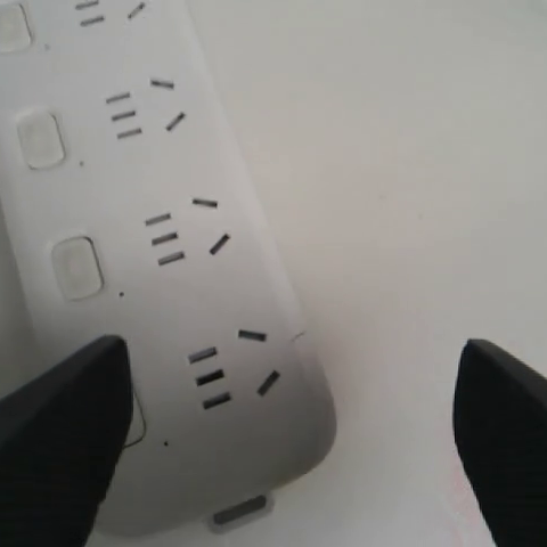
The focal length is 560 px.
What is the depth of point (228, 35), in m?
0.212
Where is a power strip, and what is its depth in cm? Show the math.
Pixel: (143, 244)
Opposite edges: (21, 277), (255, 200)
Span in pixels = √((255 - 21)² + (277 - 200)²) = 246 px
Real span ≈ 6.8 cm
Distance from the camera = focal length · real span / span in pixels = 560 · 6.8 / 246 = 15.5 cm
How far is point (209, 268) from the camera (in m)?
0.157
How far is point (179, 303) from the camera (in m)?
0.153
